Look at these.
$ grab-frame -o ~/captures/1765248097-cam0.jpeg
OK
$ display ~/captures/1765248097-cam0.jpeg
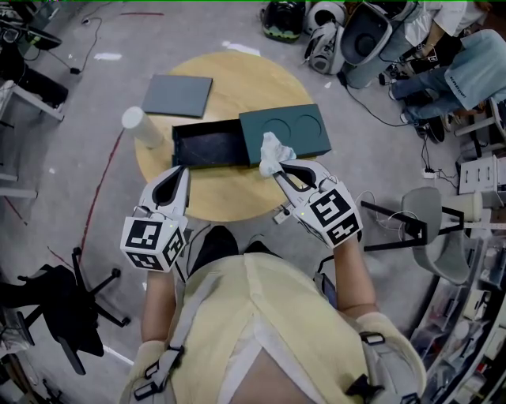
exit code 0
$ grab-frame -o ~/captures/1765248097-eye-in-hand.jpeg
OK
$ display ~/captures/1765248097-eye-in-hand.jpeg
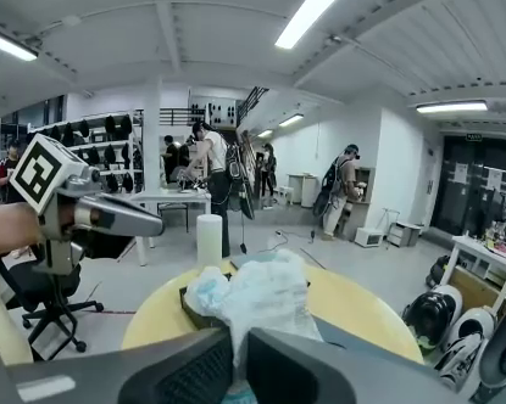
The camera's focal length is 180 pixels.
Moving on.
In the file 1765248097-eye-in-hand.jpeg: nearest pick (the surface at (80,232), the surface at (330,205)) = the surface at (80,232)
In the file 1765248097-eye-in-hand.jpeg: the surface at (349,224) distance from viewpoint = 3.1 m
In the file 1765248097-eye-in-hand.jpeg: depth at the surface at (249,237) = 2.9 m
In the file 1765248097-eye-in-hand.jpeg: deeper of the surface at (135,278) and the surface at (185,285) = the surface at (135,278)
